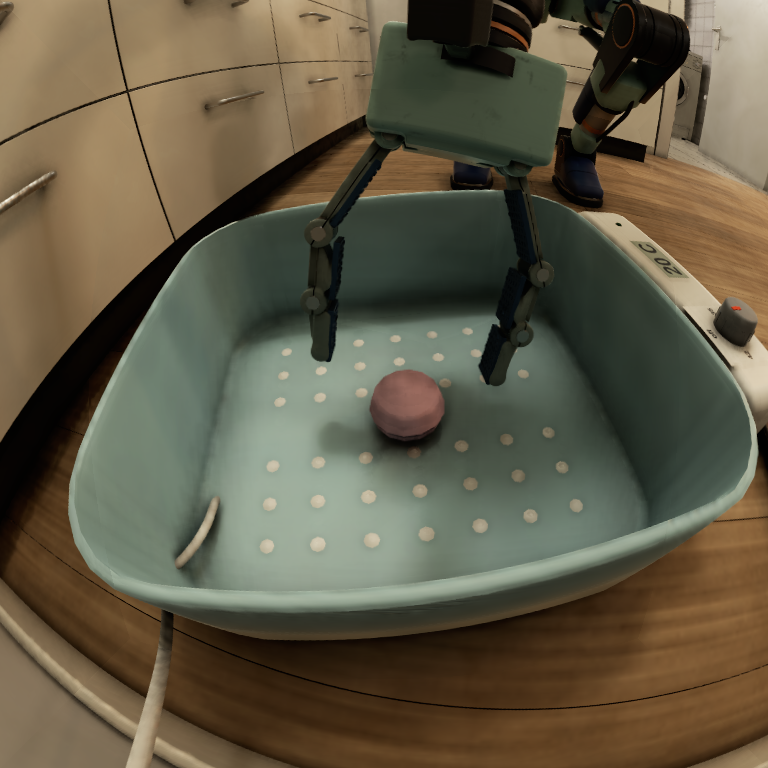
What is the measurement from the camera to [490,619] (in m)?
0.162

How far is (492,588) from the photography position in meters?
0.091

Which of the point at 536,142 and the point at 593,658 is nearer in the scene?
the point at 536,142

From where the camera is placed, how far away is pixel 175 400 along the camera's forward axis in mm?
223

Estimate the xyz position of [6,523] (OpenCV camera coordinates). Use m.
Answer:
(-0.424, 0.157, 0.248)

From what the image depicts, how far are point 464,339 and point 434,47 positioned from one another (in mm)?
241

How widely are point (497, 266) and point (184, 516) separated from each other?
34.3cm

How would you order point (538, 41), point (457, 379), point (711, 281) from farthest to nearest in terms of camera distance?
1. point (538, 41)
2. point (711, 281)
3. point (457, 379)

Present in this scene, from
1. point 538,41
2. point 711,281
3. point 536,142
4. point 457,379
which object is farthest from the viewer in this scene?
point 538,41

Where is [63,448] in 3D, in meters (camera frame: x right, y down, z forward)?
(-0.369, 0.074, 0.318)

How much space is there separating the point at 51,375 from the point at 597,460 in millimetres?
571

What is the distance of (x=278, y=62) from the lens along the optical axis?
22.88 inches

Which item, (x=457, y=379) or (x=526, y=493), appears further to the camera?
(x=457, y=379)

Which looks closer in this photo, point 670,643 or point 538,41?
point 670,643

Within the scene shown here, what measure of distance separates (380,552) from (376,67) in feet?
0.850

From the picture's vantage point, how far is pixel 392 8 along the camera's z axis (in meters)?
1.002

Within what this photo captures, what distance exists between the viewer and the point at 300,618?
0.103 m

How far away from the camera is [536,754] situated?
0.134m

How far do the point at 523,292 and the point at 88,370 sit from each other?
51.4cm

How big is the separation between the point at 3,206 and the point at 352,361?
1.148ft

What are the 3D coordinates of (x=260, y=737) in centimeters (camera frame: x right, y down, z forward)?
(-7.7, 22.2, 15.2)

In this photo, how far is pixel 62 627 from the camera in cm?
18.6

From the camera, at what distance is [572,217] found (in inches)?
10.23
